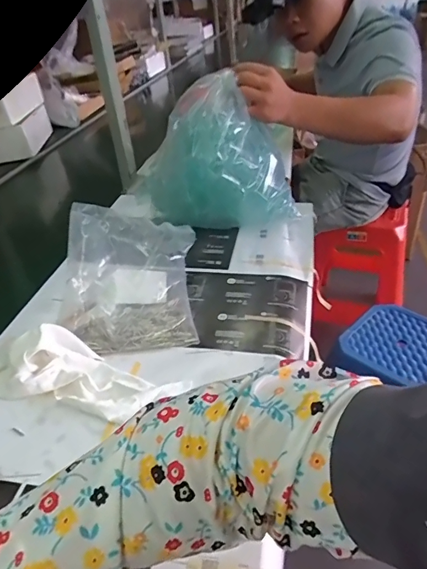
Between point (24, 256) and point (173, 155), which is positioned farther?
point (24, 256)

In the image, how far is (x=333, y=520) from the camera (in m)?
0.20

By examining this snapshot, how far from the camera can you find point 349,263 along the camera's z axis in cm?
174.1

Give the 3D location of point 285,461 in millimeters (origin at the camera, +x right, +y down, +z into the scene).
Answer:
(37, 91, 216)

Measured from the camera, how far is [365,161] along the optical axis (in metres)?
1.21

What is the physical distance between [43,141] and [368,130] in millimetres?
1100

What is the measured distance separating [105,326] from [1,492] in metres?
0.22

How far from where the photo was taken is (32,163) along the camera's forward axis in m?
1.30

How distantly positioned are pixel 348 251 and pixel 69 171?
1.14m

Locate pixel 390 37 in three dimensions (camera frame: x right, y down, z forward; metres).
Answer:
(0.406, -0.566, 0.961)

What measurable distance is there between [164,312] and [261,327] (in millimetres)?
143

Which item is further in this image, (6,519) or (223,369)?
(223,369)

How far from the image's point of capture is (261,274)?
27.35 inches

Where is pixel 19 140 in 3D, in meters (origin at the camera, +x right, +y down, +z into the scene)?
(-0.571, -0.425, 1.235)

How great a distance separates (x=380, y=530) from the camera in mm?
188

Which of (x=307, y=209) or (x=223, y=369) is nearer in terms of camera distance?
(x=223, y=369)

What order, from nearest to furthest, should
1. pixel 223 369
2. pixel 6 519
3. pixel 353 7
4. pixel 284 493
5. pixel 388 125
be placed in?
pixel 284 493 < pixel 6 519 < pixel 223 369 < pixel 388 125 < pixel 353 7

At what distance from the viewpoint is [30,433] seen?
465 millimetres

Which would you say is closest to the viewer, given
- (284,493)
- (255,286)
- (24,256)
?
(284,493)

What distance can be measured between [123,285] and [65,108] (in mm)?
1195

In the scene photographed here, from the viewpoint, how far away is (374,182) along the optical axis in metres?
1.24

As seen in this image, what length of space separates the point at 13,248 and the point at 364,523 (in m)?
1.24

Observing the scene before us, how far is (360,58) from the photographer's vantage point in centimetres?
101.8
